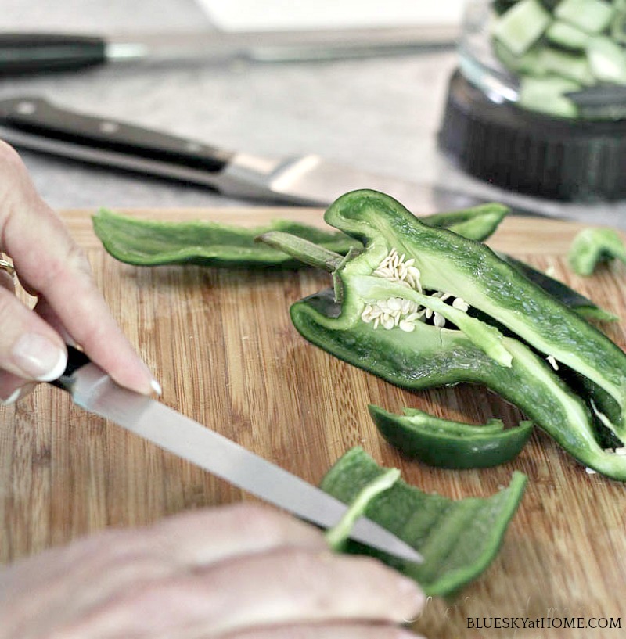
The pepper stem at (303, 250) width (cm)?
0.7 cm
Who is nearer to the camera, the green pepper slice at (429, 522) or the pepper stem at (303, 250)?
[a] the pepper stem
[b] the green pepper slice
b
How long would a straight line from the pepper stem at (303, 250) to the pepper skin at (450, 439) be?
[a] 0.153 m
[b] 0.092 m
b
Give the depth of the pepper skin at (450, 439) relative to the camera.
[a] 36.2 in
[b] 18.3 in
b
